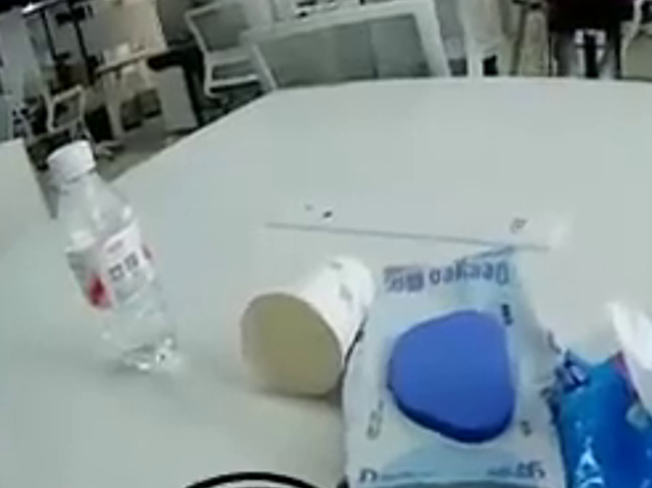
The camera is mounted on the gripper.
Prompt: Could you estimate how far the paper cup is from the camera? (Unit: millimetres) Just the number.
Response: 338

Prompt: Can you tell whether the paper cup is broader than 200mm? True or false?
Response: false

